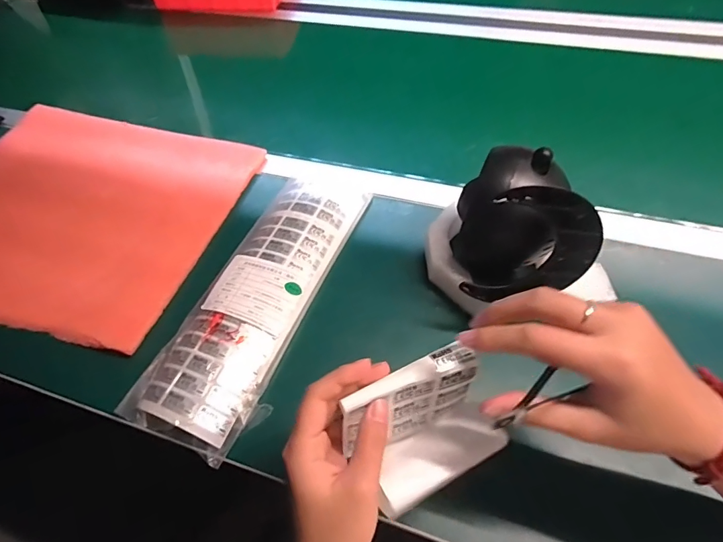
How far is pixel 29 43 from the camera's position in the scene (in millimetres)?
941

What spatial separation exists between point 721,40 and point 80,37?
1320 millimetres

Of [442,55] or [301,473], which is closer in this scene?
[301,473]

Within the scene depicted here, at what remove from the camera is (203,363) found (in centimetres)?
38.2

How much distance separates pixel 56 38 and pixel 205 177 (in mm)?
789

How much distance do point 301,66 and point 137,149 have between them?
568 millimetres

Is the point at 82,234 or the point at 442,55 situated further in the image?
the point at 442,55

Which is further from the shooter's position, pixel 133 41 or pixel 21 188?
pixel 133 41

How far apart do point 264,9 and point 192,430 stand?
0.842 meters

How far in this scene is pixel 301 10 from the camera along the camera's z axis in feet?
2.985

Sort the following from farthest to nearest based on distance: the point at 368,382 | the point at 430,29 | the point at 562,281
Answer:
the point at 430,29 > the point at 562,281 > the point at 368,382

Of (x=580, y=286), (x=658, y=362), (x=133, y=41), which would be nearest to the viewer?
(x=658, y=362)

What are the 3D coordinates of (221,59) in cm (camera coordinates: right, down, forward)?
(-36.2, -54.0, 104.5)

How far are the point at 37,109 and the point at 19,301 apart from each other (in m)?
0.375

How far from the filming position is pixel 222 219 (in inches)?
20.72

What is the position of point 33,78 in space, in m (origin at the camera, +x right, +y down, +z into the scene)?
(-0.798, -0.468, 0.960)

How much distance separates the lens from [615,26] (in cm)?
75.6

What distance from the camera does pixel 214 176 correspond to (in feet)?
1.833

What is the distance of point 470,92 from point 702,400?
31.54 inches

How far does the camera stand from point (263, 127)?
1.180m

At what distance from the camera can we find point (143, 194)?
540mm

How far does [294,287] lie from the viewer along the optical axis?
1.424 feet

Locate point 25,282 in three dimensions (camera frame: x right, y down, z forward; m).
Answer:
(-0.384, 0.013, 0.451)
